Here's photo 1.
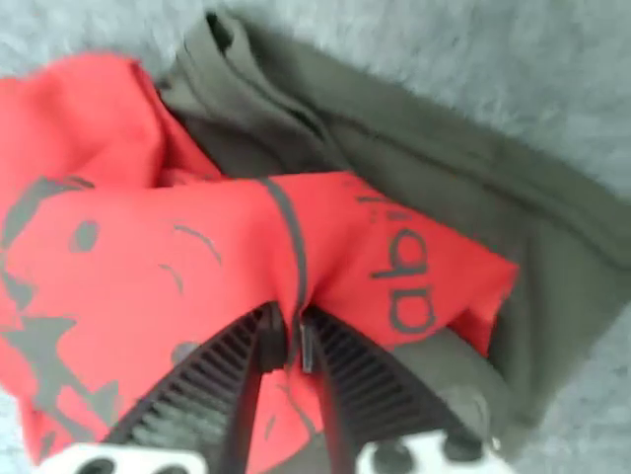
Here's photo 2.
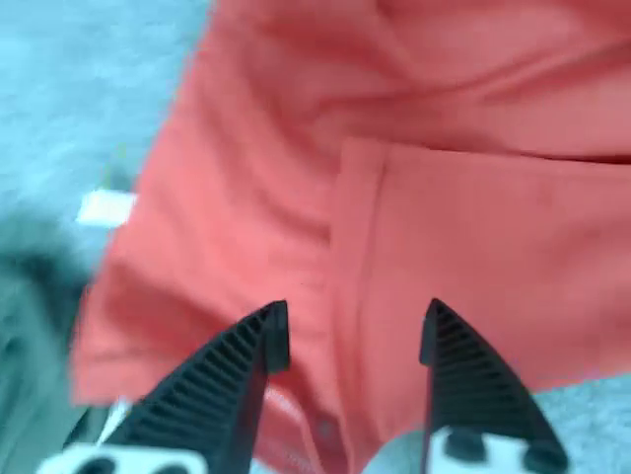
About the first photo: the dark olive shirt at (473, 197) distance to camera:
6.0 inches
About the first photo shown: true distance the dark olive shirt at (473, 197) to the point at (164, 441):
4.7 inches
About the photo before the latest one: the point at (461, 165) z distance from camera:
6.0 inches
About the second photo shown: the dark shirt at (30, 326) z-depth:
7.4 inches
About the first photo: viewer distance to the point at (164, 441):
3.1 inches
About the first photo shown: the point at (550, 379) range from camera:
6.3 inches
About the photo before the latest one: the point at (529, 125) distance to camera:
6.0 inches
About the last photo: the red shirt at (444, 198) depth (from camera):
7.2 inches
